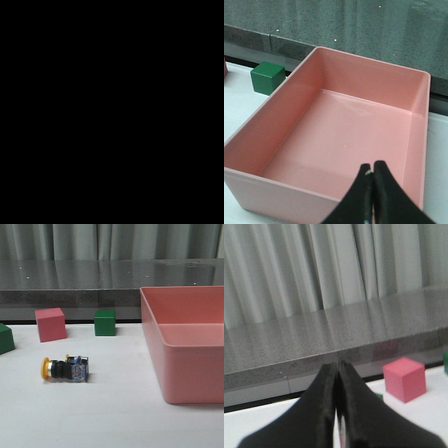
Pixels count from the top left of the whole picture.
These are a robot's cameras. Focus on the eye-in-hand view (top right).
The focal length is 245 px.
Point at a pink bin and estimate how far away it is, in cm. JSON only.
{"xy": [348, 135], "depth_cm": 46.6}
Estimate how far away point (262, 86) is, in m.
0.511
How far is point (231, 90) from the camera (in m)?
0.516
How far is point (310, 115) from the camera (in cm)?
49.0
